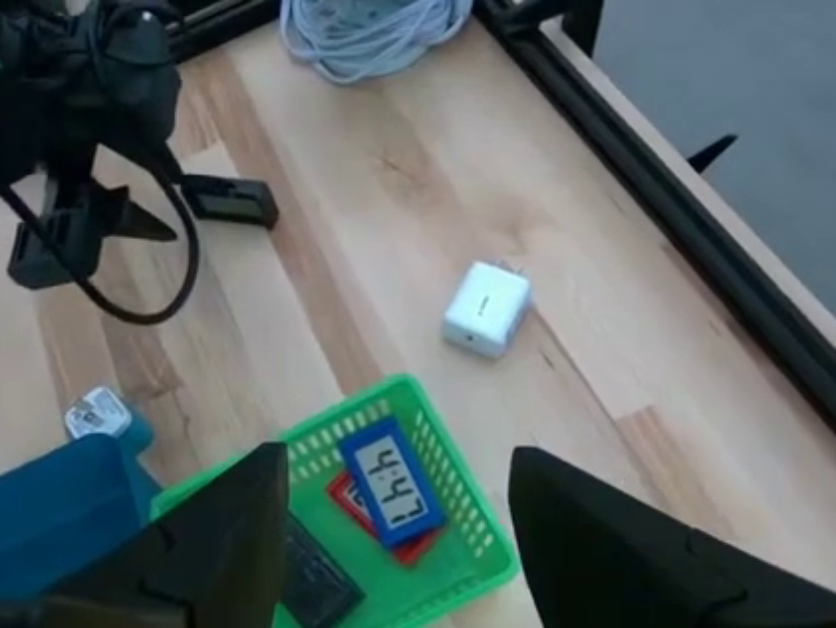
> The small green tray at 469,521 vs. the white block at 489,307 — which is nearer the gripper?
Options: the small green tray | the white block
the small green tray
